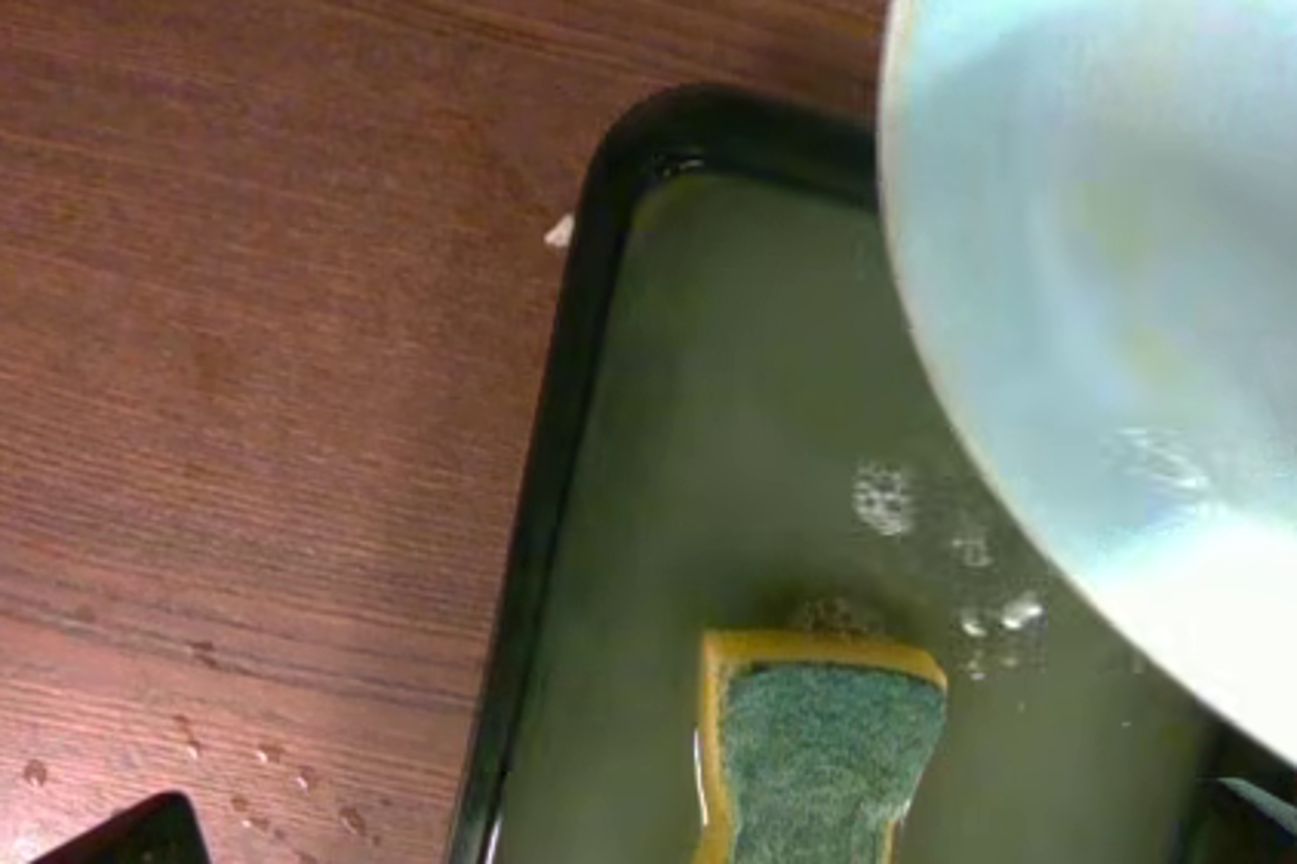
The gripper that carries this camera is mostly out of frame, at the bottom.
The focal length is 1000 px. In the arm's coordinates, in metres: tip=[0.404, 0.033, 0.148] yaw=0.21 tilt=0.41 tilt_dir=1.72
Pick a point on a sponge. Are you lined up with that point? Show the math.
Sponge: at (816, 705)
Spot straight below the gripper: (684, 597)
Offset right in the picture ≈ 0.030 m
Offset up in the picture ≈ -0.021 m
Picture right, in the arm's axes = (cos(yaw), sin(yaw)) = (cos(0.21), sin(0.21)) = (0.978, 0.208)
Picture up, in the arm's axes = (-sin(yaw), cos(yaw)) = (-0.208, 0.978)
Move = offset right × picture right + offset up × picture up = 0.030 × (0.978, 0.208) + (-0.021) × (-0.208, 0.978) = (0.034, -0.014) m
Target = tip + move = (0.404, 0.033) + (0.034, -0.014) = (0.438, 0.019) m
Distance to move = √(0.034² + (-0.014)²) = 0.037 m
Lined up (within 0.02 m)? 0.037 ≥ 0.02, so no
